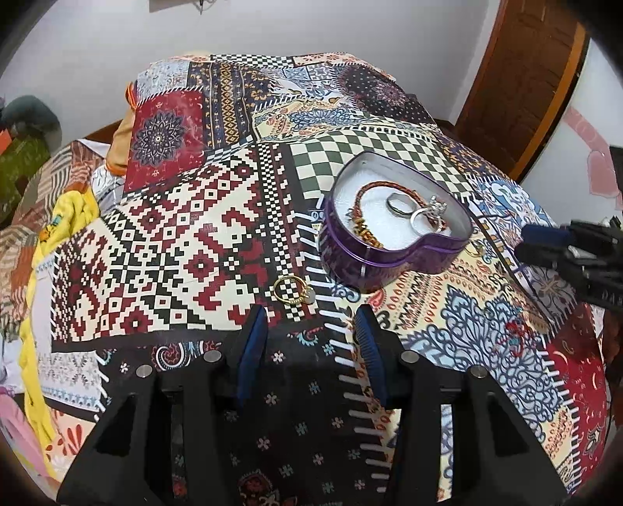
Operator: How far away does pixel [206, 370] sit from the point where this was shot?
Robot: about 67mm
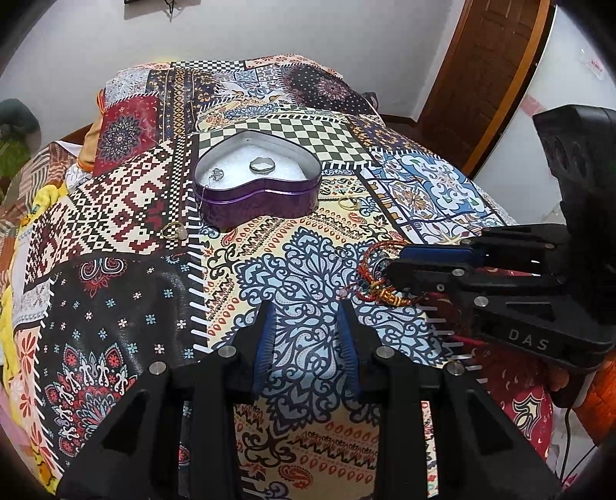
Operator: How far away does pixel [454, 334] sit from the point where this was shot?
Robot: about 120mm
